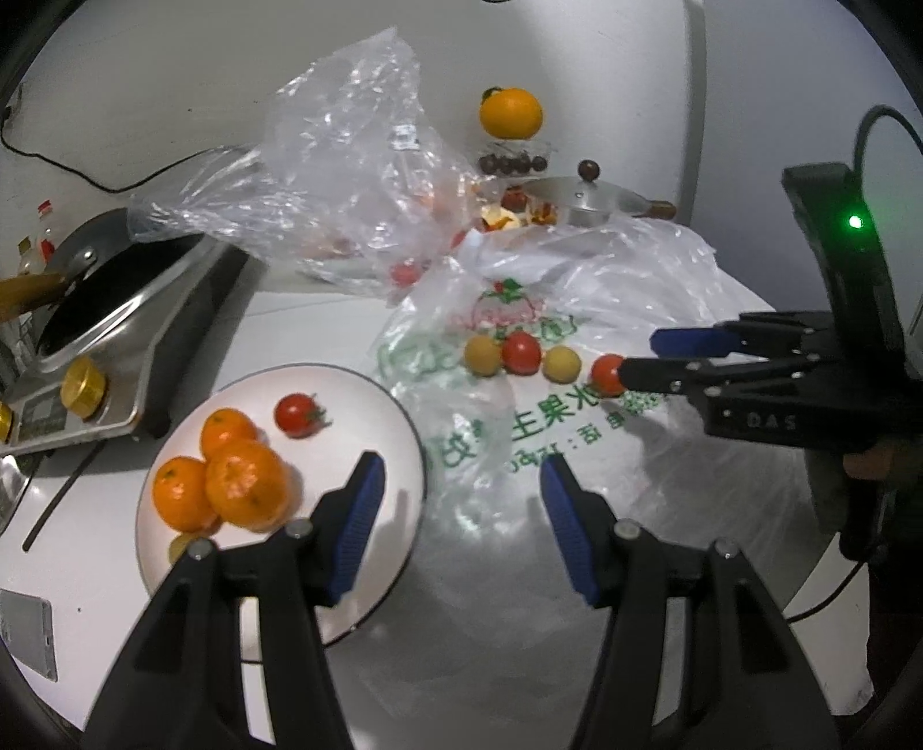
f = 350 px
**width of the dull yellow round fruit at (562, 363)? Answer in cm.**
2.5 centimetres wide.

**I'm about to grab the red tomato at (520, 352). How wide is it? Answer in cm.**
It's about 2.8 centimetres across.

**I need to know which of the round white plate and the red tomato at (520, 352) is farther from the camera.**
The red tomato sits farther back.

